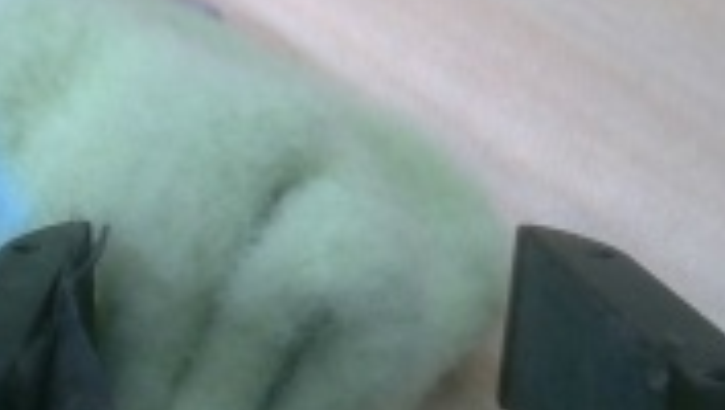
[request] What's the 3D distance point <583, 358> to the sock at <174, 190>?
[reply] 4.2 cm
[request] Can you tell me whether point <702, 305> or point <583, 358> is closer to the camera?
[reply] Point <583, 358>
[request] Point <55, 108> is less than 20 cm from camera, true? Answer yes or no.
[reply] Yes
